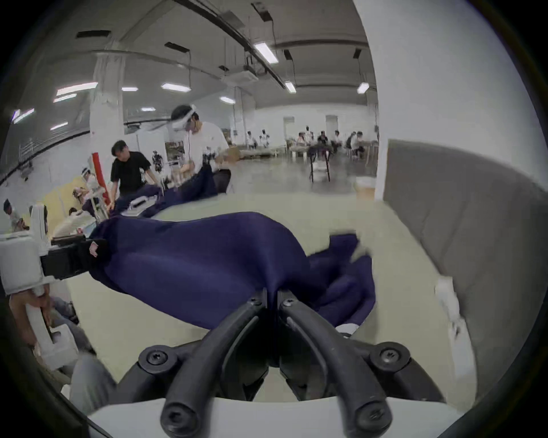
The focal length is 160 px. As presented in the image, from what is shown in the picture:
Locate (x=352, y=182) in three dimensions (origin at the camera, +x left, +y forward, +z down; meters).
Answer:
(-1.536, 2.908, -0.719)

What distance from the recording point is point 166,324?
11.16 inches

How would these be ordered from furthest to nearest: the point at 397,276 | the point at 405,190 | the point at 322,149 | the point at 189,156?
the point at 322,149 → the point at 189,156 → the point at 405,190 → the point at 397,276

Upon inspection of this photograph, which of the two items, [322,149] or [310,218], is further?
[322,149]

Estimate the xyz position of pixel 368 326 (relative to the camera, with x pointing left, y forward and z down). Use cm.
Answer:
(-20.0, 25.6, 22.7)

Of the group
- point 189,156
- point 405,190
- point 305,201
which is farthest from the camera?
point 189,156

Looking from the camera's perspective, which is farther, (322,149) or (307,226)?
(322,149)

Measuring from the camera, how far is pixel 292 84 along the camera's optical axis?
561.2 cm

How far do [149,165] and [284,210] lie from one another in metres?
1.91

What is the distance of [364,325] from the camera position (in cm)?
26.2

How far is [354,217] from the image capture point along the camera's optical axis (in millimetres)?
682

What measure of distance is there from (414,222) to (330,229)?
1.219ft

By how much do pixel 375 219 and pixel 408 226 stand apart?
160 mm

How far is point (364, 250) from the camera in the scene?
47.7 centimetres

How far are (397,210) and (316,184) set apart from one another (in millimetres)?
2413

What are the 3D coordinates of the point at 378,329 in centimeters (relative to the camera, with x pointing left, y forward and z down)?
(-21.9, 24.5, 23.1)

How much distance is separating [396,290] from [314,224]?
0.41 metres

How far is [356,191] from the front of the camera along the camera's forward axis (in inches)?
93.54

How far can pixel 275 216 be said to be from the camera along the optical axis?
75.0cm

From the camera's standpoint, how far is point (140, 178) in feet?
5.11

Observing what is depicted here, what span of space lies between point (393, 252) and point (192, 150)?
1589 mm

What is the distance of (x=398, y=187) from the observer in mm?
644

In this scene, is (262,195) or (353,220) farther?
(262,195)
